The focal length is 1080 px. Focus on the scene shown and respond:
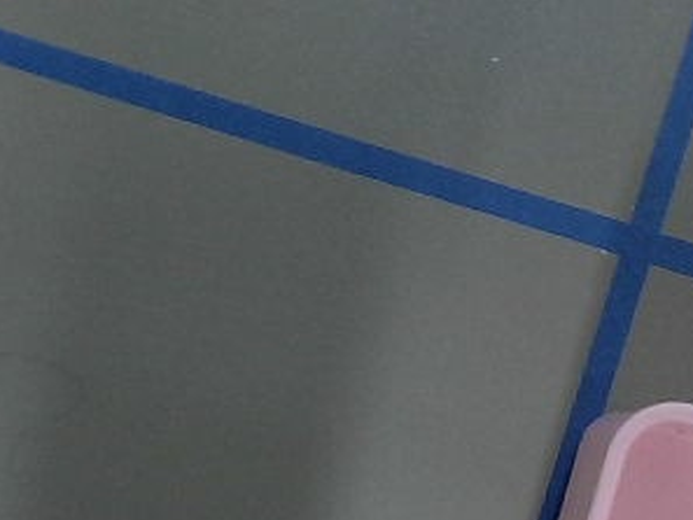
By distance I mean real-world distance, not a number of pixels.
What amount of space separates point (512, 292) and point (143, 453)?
0.414ft

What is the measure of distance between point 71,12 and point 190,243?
0.079m

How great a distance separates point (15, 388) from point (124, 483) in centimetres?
4.5

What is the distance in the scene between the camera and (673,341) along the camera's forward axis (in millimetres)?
329

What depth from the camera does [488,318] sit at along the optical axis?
0.335 meters

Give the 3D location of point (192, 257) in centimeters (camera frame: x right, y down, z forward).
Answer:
(-4.7, 0.0, 34.5)

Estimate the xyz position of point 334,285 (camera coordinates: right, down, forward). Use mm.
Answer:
(-3, 8, 341)

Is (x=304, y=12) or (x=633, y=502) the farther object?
(x=304, y=12)

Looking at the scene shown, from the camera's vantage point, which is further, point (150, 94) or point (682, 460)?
point (150, 94)

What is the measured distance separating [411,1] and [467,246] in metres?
0.077

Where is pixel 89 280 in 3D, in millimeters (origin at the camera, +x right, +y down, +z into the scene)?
(-79, 7, 348)

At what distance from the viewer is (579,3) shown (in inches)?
13.33

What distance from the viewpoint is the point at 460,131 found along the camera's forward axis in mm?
340

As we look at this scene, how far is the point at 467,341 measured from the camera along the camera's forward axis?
336 mm

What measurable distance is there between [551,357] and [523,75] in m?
0.088

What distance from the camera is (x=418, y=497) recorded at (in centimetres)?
33.4

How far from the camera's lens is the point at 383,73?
343 millimetres

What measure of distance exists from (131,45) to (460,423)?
155 mm

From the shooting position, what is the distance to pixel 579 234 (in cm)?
33.4

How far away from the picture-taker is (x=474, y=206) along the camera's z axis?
0.338 metres
